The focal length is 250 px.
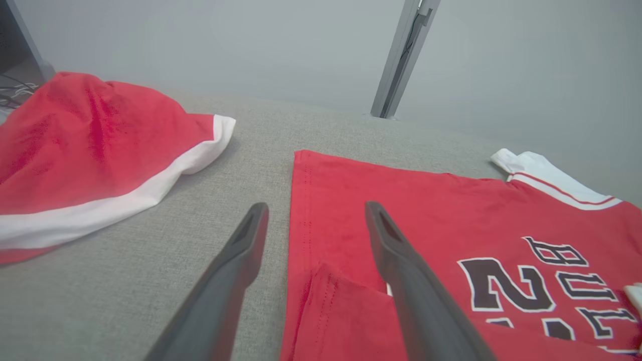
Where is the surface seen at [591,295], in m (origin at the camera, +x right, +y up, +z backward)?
(0.234, -0.088, -0.199)

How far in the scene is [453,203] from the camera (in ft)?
0.844

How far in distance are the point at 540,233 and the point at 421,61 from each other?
0.513 m

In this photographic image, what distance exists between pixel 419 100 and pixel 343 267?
62.8 centimetres

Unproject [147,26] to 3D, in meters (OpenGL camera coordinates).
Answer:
(-0.430, 0.416, -0.588)

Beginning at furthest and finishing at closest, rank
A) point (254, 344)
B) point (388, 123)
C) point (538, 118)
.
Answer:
point (538, 118)
point (388, 123)
point (254, 344)

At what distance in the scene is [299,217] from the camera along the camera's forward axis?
0.218 metres

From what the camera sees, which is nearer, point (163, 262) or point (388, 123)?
point (163, 262)

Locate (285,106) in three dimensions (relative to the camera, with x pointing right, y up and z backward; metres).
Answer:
(-0.056, 0.139, -0.391)

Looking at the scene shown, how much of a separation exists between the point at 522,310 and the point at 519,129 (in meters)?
0.708

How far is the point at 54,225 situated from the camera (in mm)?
165

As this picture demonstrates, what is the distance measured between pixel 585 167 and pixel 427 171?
0.353m

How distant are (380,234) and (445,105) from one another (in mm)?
716

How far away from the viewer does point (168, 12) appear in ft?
1.848

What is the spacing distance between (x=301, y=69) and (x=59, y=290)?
0.626 m

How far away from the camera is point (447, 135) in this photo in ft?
1.323

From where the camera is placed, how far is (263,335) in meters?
0.157

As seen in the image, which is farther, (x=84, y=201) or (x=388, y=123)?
(x=388, y=123)

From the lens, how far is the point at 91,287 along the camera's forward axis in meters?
0.160

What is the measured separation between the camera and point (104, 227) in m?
0.189

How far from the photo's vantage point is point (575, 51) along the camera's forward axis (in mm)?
541

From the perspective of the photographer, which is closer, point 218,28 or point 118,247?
point 118,247

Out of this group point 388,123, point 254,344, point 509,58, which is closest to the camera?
point 254,344
